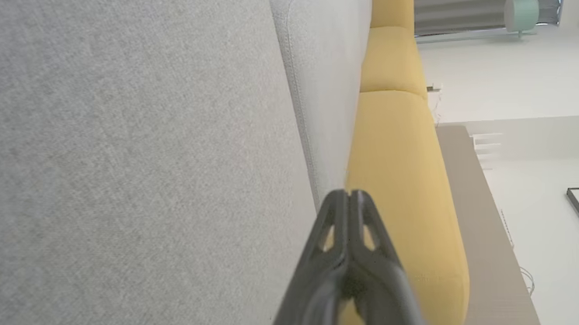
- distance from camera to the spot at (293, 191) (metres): 0.441
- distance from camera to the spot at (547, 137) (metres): 1.869
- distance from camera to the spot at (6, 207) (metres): 0.145
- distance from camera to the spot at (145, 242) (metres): 0.208
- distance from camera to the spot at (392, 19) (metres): 2.505
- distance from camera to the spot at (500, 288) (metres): 1.068
